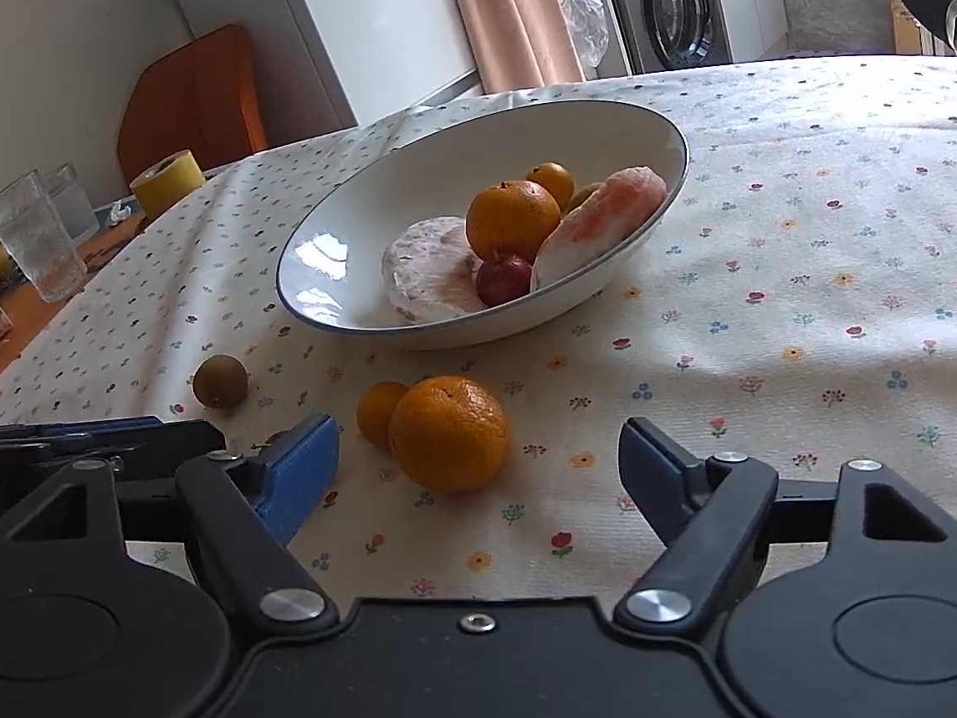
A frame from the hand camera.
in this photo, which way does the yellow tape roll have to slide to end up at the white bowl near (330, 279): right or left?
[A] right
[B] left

[A] right

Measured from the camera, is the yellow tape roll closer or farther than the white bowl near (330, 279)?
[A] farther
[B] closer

[A] farther

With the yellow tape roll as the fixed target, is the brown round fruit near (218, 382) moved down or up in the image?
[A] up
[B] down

[A] up

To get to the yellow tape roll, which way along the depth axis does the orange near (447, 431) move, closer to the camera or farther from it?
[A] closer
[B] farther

[B] farther

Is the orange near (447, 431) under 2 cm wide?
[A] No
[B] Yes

[A] No

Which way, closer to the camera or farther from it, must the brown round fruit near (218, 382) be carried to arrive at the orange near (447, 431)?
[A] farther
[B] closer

[B] closer

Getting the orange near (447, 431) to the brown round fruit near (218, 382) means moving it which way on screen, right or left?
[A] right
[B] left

[B] left

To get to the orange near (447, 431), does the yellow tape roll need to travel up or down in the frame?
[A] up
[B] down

[B] down

